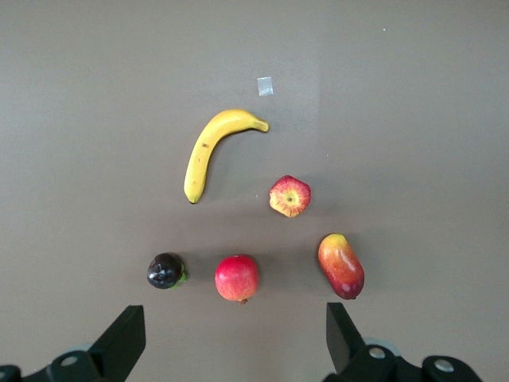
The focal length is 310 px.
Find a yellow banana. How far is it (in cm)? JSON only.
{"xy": [231, 121], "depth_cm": 50.3}
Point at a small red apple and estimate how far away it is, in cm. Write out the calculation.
Position in the image: (290, 194)
Edge pixels: (272, 186), (307, 205)
Size in the image = sqrt((307 - 272)**2 + (205 - 186)**2) = 40 px
Real size ~ 6.4 cm
Distance from the camera = focal length * real size / size in the image = 310 * 6.4 / 40 = 49.6 cm
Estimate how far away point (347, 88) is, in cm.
52.2
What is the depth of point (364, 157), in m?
0.54
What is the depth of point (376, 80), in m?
0.52
